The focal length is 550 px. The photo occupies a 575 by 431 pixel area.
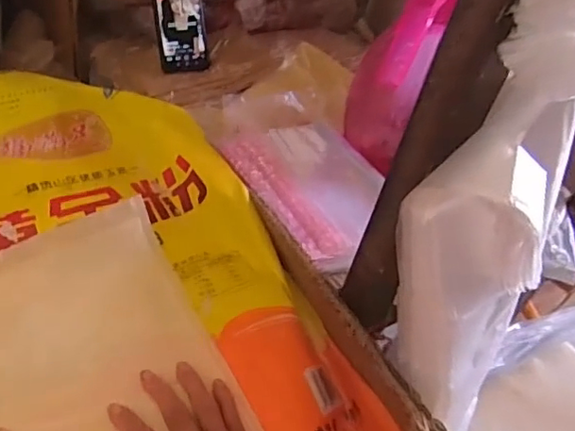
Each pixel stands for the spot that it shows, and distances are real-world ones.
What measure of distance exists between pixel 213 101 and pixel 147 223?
0.782 ft

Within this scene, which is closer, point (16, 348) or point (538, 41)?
point (538, 41)

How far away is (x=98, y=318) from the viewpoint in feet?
1.647

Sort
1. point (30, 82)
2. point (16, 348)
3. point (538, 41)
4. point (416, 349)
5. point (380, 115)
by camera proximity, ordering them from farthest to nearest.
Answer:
point (30, 82) > point (380, 115) > point (16, 348) > point (416, 349) > point (538, 41)

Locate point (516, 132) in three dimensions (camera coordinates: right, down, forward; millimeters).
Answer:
(128, -48, 347)

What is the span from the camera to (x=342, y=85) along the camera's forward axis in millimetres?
783

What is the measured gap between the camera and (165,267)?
535 millimetres

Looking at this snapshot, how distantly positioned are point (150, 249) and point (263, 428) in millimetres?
199

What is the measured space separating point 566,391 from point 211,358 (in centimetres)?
66.6

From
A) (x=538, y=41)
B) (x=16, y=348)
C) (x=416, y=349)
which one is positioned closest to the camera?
(x=538, y=41)

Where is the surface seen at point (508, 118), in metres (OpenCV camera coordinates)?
(0.127, -0.058, 0.357)

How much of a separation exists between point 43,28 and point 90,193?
417mm

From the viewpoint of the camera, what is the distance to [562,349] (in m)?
0.981

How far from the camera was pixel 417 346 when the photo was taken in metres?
0.427

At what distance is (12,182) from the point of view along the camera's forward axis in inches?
23.03

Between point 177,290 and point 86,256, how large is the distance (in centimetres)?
10.0

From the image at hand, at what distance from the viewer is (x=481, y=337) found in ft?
1.461

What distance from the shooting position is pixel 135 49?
0.827 meters

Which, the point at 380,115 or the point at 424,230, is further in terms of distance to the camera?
the point at 380,115

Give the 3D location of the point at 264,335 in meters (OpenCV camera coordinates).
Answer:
(-0.024, 0.108, 0.505)

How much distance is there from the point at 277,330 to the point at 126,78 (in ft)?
1.525

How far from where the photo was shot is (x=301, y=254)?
0.536 meters

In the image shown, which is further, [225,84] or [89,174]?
[225,84]
